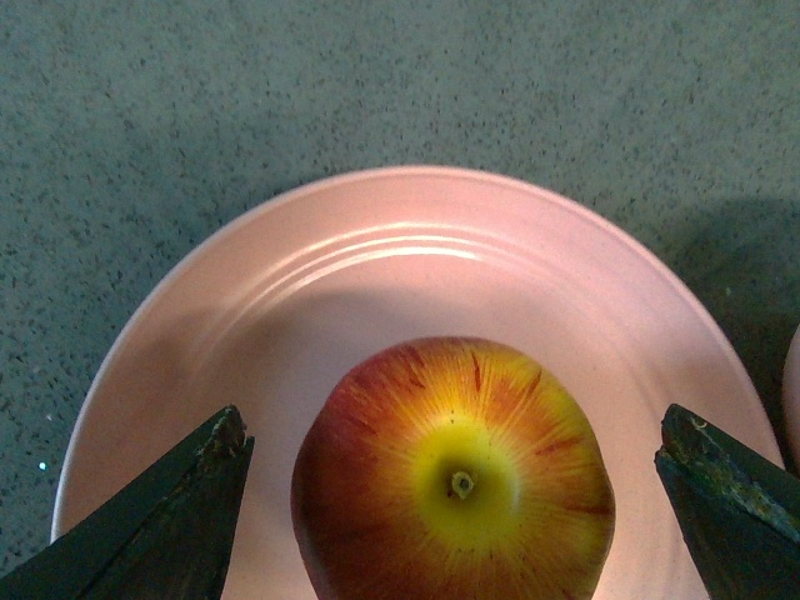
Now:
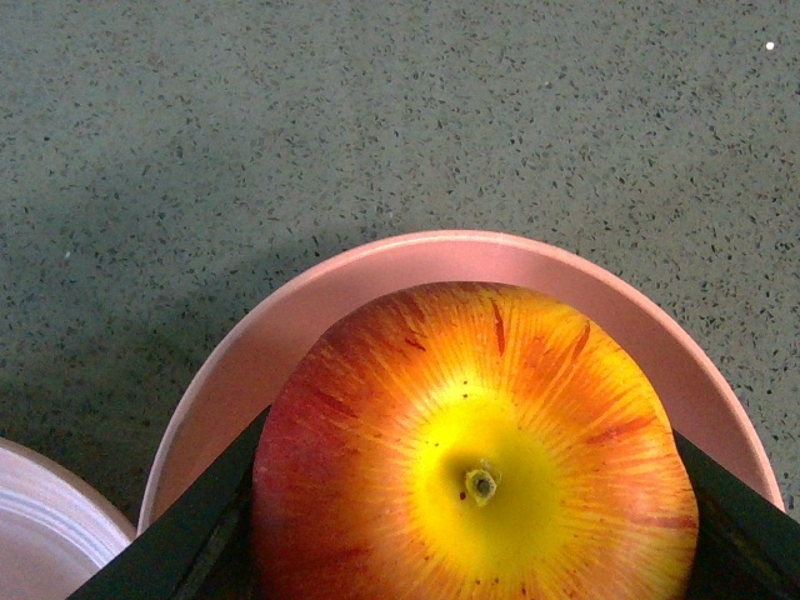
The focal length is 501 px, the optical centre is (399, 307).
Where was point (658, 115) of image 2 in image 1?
out of view
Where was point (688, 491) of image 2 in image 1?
on the gripper
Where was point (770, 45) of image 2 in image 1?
out of view
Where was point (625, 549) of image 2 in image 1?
moved
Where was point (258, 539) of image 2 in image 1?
on the gripper
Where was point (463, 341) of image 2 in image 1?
moved
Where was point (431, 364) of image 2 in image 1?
moved
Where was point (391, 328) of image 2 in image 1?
moved
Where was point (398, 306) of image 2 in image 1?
moved
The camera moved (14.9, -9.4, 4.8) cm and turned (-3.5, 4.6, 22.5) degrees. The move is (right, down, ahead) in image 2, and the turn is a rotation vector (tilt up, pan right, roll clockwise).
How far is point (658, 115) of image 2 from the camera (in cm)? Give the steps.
Match in image 1: out of view, so can't triangulate
Depth ≈ 20.2 cm
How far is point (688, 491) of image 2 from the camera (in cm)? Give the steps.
Match in image 1: it moves with the camera, so can't triangulate
Depth ≈ 6.9 cm
